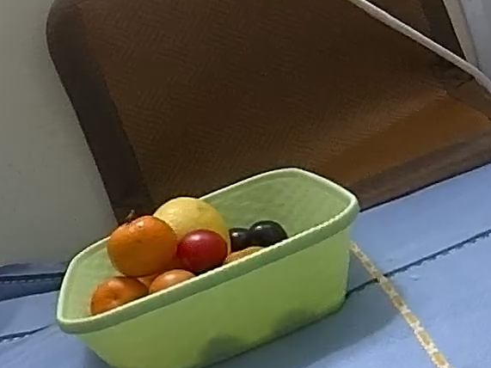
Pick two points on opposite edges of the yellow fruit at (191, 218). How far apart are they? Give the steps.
Actual size ≈ 4.7 cm
Endpoints: (154, 215), (225, 221)
Apparent size = √((225 − 154)² + (221 − 215)²) = 71 px
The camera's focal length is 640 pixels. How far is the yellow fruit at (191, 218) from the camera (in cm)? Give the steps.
Depth = focal length × actual size / apparent size = 640 × 4.7 / 71 = 42.4 cm
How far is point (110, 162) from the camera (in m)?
0.602
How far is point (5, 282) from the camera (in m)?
0.631
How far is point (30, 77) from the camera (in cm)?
58.8
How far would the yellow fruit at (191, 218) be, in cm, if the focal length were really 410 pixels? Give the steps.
Depth = focal length × actual size / apparent size = 410 × 4.7 / 71 = 27.1 cm
